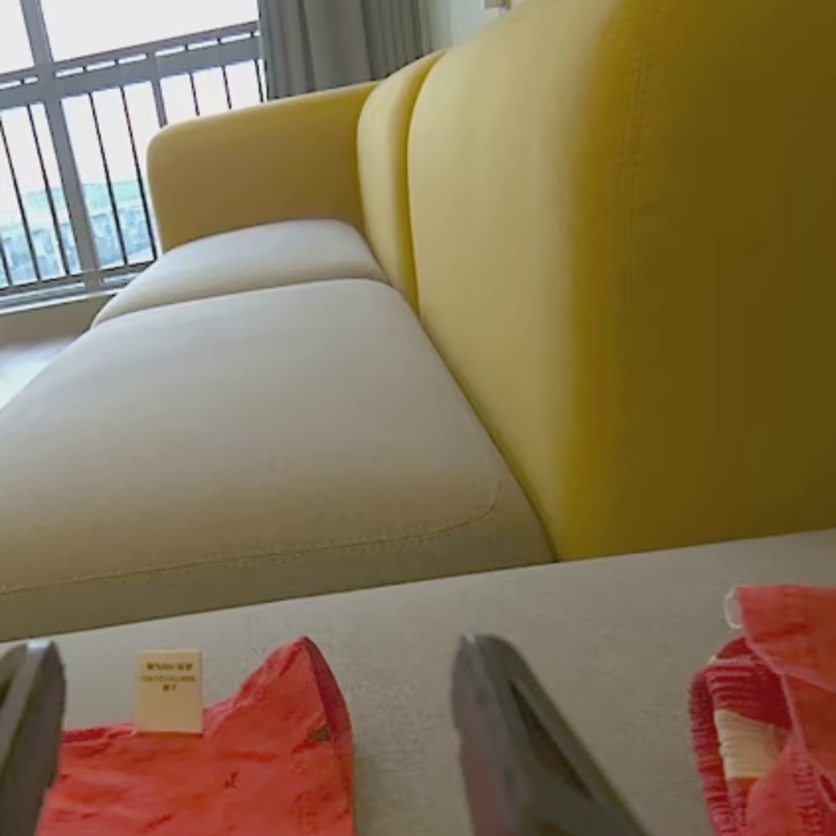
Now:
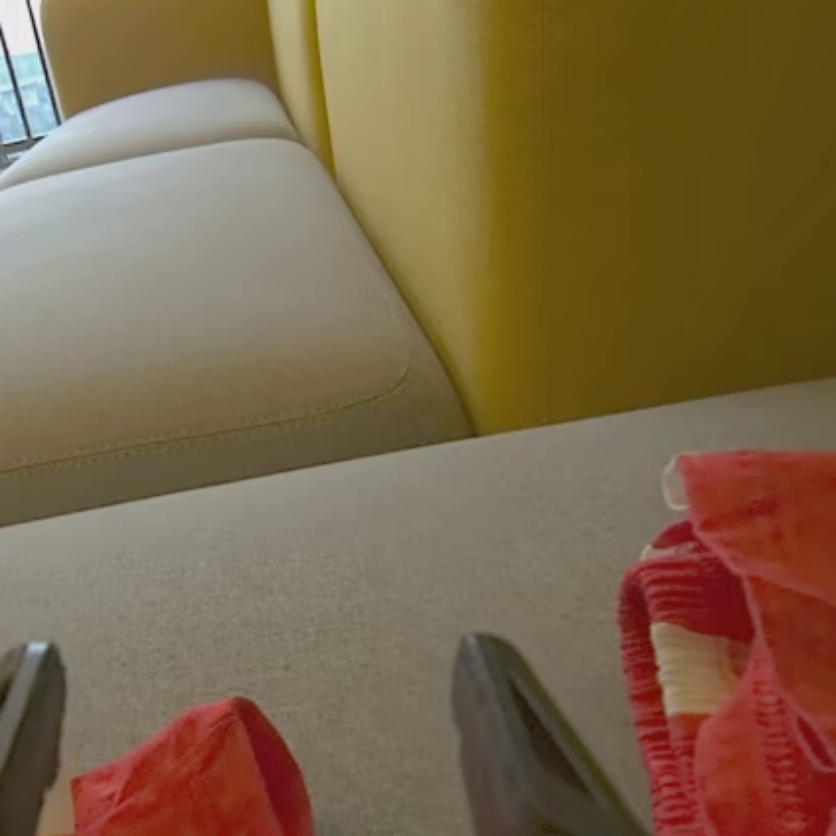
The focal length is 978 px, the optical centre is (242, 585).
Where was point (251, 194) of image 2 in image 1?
[349, 333]
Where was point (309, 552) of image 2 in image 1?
[425, 652]
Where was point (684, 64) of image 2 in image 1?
[747, 254]
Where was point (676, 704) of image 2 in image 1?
[733, 770]
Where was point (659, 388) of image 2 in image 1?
[725, 526]
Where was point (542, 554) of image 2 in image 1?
[624, 662]
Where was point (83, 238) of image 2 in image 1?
[195, 367]
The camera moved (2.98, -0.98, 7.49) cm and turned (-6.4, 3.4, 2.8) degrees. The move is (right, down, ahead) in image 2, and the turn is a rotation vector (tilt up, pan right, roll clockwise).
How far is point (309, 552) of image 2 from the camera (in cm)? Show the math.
Same point in image 1: (425, 652)
Lens distortion: small
Without the rotation = (425, 652) rotated by (6.4, -3.4, -2.8) degrees = (366, 535)
Parallax in x = 366 − 309 = 57 px
Pixels from centre = 366 − 242 = 124 px
Depth = (focal length × move right − pixels from centre × move ahead) / parallax = (978 × 2.98 − 124 × 7.49) / 57 = (2914.44 − 928.76) / 57 = 1985.68 / 57 = 34.8 cm
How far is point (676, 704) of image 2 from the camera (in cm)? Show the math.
Same point in image 1: (733, 770)
Lens distortion: small
Without the rotation = (733, 770) rotated by (6.4, -3.4, -2.8) degrees = (662, 634)
Parallax in y = 634 − 704 = -70 px
Pixels from centre = 634 − 585 = 49 px
Depth = (focal length × move down − pixels from centre × move ahead) / parallax = (978 × (-0.98) − 49 × 7.49) / (-70) = (-958.44 − 367.01) / (-70) = -1325.45 / (-70) = 18.9 cm
